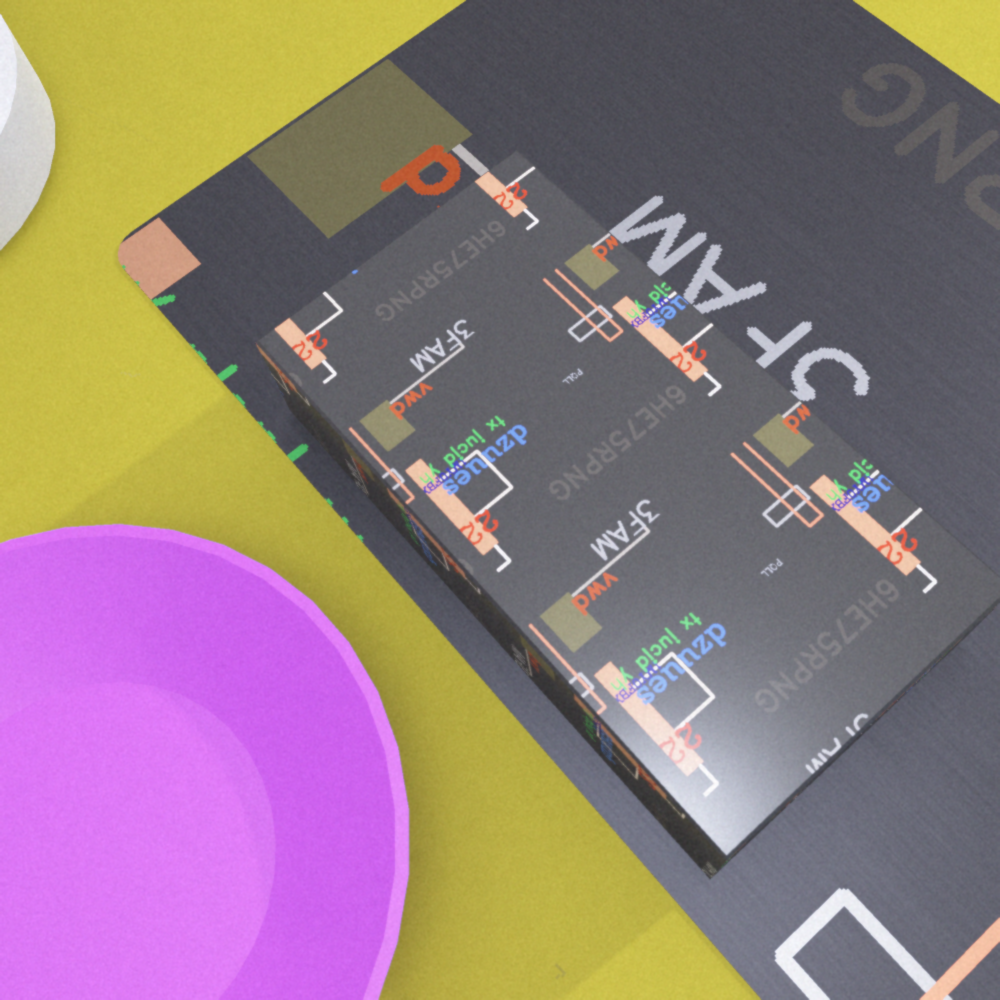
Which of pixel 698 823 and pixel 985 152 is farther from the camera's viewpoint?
pixel 985 152

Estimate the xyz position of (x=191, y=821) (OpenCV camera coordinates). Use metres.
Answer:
(-0.075, 0.078, 0.283)

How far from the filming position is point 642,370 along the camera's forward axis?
11.13 inches

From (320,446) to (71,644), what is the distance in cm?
8.3

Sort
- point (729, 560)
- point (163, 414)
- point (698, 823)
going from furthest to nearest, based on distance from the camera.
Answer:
point (163, 414) → point (729, 560) → point (698, 823)

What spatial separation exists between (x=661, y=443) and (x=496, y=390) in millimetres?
42

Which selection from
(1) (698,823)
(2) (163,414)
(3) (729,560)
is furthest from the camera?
(2) (163,414)

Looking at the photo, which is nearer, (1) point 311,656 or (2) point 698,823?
(2) point 698,823

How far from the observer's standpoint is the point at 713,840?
0.781ft

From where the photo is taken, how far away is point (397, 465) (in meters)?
0.278

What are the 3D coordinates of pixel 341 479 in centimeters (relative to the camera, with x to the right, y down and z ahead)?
(-4.3, -0.6, 32.0)

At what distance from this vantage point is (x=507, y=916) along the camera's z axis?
10.74 inches

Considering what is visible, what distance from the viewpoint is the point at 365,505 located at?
12.46 inches

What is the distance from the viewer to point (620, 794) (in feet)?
0.922

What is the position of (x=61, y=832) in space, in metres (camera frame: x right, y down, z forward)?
(-0.107, 0.081, 0.284)

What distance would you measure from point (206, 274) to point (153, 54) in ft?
0.306

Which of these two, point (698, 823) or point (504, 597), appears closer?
point (698, 823)

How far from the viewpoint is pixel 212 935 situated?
27.2cm

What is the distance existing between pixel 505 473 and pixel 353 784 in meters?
0.080

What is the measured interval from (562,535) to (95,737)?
0.424 feet

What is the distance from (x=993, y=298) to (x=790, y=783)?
0.536 ft

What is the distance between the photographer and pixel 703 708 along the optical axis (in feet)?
0.817

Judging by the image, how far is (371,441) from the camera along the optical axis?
281 mm
